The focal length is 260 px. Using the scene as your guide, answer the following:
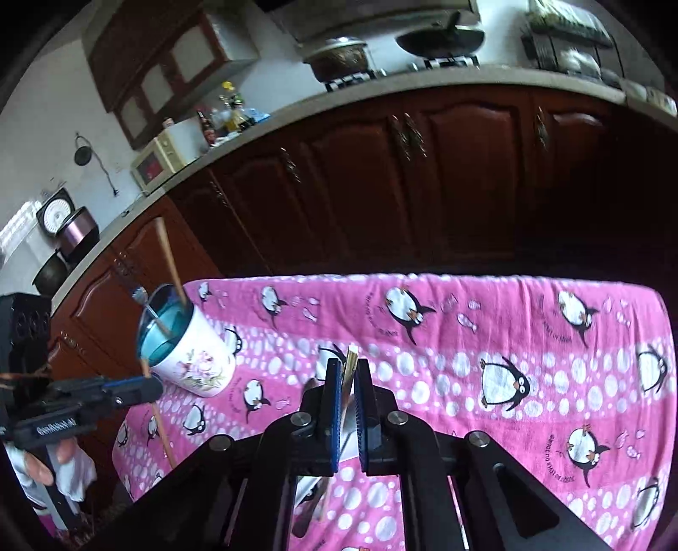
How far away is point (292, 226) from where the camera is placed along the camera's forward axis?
3.491ft

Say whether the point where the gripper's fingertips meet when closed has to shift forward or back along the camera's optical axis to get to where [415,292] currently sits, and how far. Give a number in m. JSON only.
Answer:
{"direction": "forward", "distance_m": 0.146}

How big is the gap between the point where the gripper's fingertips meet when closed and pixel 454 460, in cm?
7.5

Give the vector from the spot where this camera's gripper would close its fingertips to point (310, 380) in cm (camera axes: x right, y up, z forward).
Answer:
(-3.8, -5.8, 17.1)

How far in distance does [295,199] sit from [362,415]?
0.993 metres

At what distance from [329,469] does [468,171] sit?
2.815 ft

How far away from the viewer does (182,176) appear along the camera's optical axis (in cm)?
97.1

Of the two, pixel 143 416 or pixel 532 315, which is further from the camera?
pixel 143 416

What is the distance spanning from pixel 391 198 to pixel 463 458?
35.02 inches

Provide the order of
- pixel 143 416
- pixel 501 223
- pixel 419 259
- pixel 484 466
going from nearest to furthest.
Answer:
pixel 484 466 → pixel 143 416 → pixel 501 223 → pixel 419 259

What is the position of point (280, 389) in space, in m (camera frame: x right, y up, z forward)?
(-0.077, -0.111, 0.312)

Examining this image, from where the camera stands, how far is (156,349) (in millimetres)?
318

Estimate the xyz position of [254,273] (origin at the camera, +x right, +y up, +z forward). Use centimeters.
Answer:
(-48.5, 15.4, 140.1)

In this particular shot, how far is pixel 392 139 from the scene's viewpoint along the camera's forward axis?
26.69 inches

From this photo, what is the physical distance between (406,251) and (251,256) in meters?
0.783

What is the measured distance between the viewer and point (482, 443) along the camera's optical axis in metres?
0.062

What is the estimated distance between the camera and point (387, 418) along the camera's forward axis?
8.0 centimetres

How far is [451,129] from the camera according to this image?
59.4 cm

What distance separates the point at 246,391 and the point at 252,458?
0.289 metres

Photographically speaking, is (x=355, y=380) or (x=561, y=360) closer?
(x=355, y=380)

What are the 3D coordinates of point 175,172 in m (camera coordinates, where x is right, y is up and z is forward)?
(-0.980, 0.759, 1.171)

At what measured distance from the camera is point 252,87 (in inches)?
41.37

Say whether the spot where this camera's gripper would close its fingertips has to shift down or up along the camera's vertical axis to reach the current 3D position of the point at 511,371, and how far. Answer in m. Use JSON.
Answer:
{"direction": "down", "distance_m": 0.032}

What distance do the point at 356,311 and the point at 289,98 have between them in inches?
54.67

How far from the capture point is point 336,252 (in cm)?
111.8

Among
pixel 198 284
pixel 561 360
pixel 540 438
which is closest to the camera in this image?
pixel 540 438

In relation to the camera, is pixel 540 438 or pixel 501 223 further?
pixel 501 223
